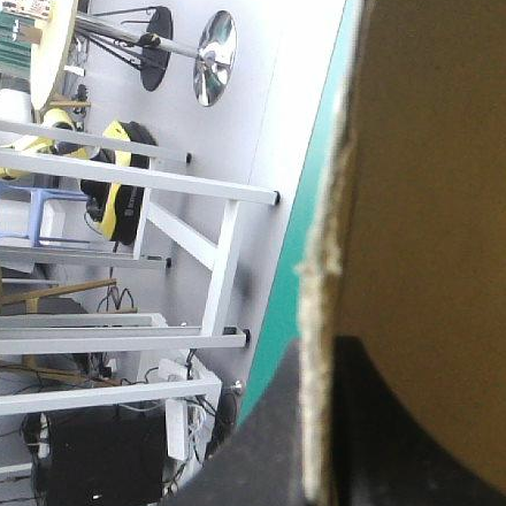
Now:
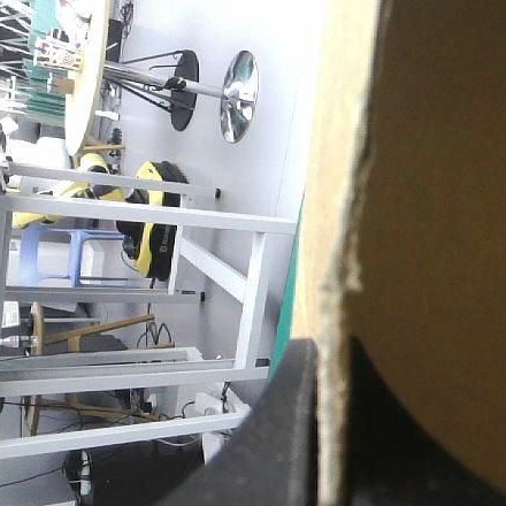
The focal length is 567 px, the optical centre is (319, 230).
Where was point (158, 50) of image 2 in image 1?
[130, 4]
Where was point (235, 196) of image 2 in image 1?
[207, 160]
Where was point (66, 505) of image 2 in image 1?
[21, 467]
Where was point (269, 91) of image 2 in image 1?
[247, 55]
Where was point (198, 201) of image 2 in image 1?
[167, 165]
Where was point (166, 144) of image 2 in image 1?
[134, 103]
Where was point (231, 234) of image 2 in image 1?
[202, 199]
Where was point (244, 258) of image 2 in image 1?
[215, 225]
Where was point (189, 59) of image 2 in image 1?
[163, 15]
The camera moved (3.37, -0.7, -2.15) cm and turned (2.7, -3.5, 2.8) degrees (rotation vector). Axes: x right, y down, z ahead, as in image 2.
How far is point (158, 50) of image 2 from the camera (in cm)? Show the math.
Match in image 1: (130, 4)
Lens distortion: small
Corrected for the turn = (130, 4) rotated by (-2.7, 3.5, -2.8) degrees = (161, 47)
Parallax in x = 161 - 158 = 3 px, too small to triangulate
Depth by eye ≈ 455.1 cm
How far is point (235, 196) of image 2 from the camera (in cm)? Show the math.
Match in image 1: (207, 160)
Lens distortion: small
Corrected for the turn = (207, 160) rotated by (-2.7, 3.5, -2.8) degrees = (240, 192)
Parallax in x = 240 - 235 = 5 px, too small to triangulate
Depth by eye ≈ 307.5 cm
